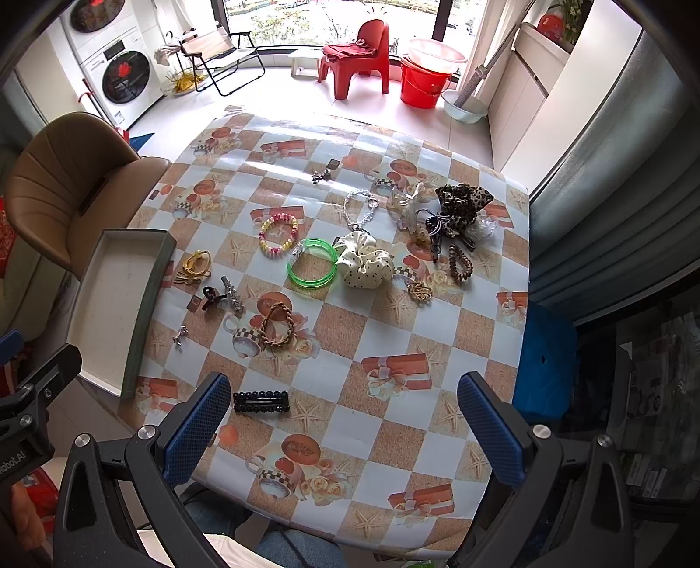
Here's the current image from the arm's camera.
Question: How far does the empty white box tray near 115,306 lie from the point of view of this shot? No need to be exact.
Answer: Approx. 36 centimetres.

Question: Looking at this photo, is the blue stool near 545,363 or the cream scrunchie near 364,260 farther from where the picture was taken?
Answer: The blue stool.

Question: What's the depth to the leopard scrunchie near 463,202? No need to be exact.
Answer: Approx. 40 centimetres.

Question: Does pixel 253,299 appear closer to the camera than pixel 394,450 in this picture?
Answer: No.

Question: pixel 193,448 further from lens than the black hair clip near 260,401
Answer: No.

Question: If I drew a straight line from pixel 258,277 to the leopard scrunchie near 463,202, how long would it be? No need to be exact.
Answer: Approx. 35 centimetres.

